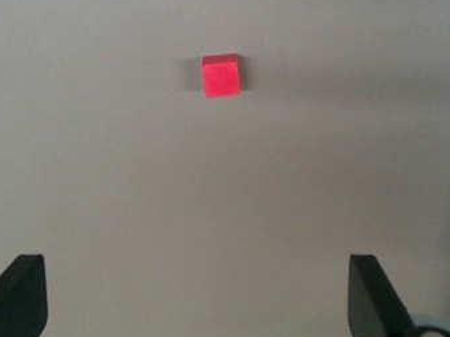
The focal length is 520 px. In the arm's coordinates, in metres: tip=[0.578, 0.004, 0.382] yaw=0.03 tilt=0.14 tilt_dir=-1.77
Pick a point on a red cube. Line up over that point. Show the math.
Red cube: pixel (222, 81)
Going straight down, the gripper lands at: (231, 77)
Error right in the image ≈ -0.009 m
Error up in the image ≈ -0.003 m
Image right, in the arm's axes = (cos(yaw), sin(yaw)) = (cos(0.03), sin(0.03)) = (1.000, 0.030)
Image up, in the arm's axes = (-sin(yaw), cos(yaw)) = (-0.030, 1.000)
Move = error right · image right + error up · image up = -0.009 · (1.000, 0.030) + (-0.003) · (-0.030, 1.000) = (-0.009, -0.003) m
New position = tip + move = (0.578, 0.004) + (-0.009, -0.003) = (0.569, 0.001) m
Length of the move = √((-0.009)² + (-0.003)²) = 0.009 m
Lined up before moving (within 0.02 m)? 0.009 < 0.02, so yes
